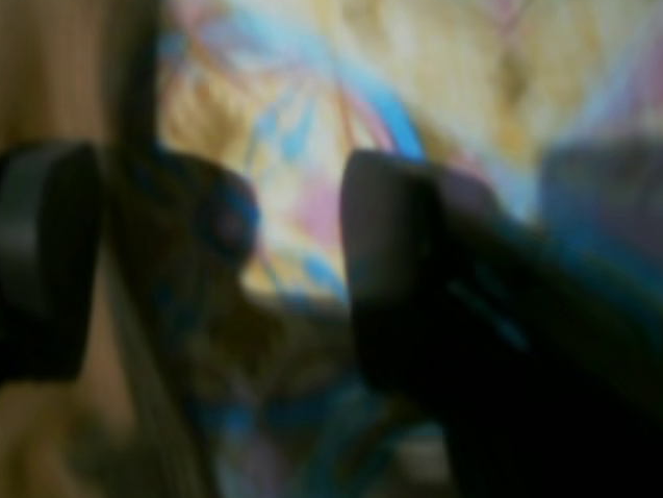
nearer of the spot at pixel (321, 140) and the spot at pixel (606, 352): The spot at pixel (606, 352).
the spot at pixel (580, 344) or the spot at pixel (633, 246) in front: The spot at pixel (580, 344).
camera range to the spot at pixel (503, 173): 0.13 meters.
